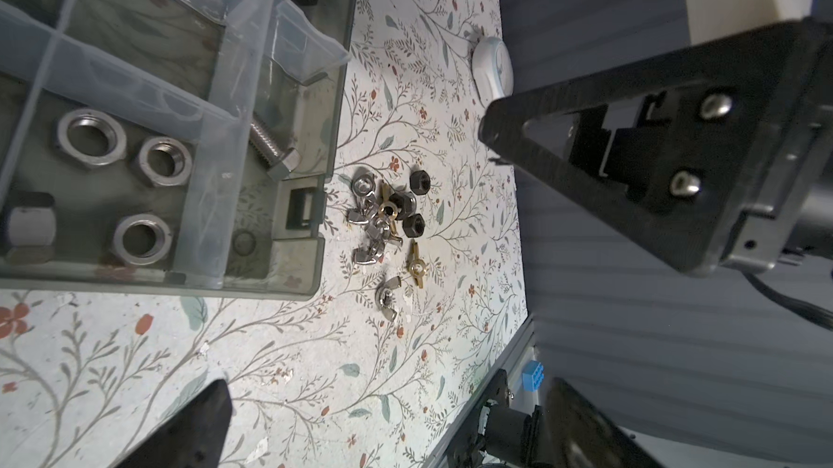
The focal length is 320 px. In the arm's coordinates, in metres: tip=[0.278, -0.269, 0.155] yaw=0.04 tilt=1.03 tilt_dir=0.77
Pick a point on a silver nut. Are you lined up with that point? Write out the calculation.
Silver nut: pixel (84, 117)
Spot straight below the gripper: (192, 336)
Error right in the picture: about -0.057 m
Error up in the picture: about 0.099 m
Picture right, in the arm's axes = (cos(yaw), sin(yaw)) = (cos(0.04), sin(0.04)) = (0.999, 0.040)
Picture up, in the arm's axes = (-sin(yaw), cos(yaw)) = (-0.040, 0.999)
Move = error right * picture right + error up * picture up = -0.057 * (0.999, 0.040) + 0.099 * (-0.040, 0.999) = (-0.061, 0.097) m
Goal = tip + move = (0.278, -0.269) + (-0.061, 0.097) = (0.217, -0.172) m
Length of the move = sqrt((-0.061)^2 + 0.097^2) = 0.115 m
Lined up (within 0.02 m)? 0.115 >= 0.02, so no
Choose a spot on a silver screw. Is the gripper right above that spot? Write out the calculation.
Silver screw: pixel (685, 182)
Spot straight below the gripper: (192, 336)
Error right in the picture: about 0.052 m
Error up in the picture: about 0.060 m
Picture right, in the arm's axes = (cos(yaw), sin(yaw)) = (cos(0.04), sin(0.04)) = (0.999, 0.040)
Picture up, in the arm's axes = (-sin(yaw), cos(yaw)) = (-0.040, 0.999)
Move = error right * picture right + error up * picture up = 0.052 * (0.999, 0.040) + 0.060 * (-0.040, 0.999) = (0.050, 0.062) m
Goal = tip + move = (0.278, -0.269) + (0.050, 0.062) = (0.328, -0.207) m
Length of the move = sqrt(0.050^2 + 0.062^2) = 0.080 m
Lined up (within 0.02 m)? 0.080 >= 0.02, so no
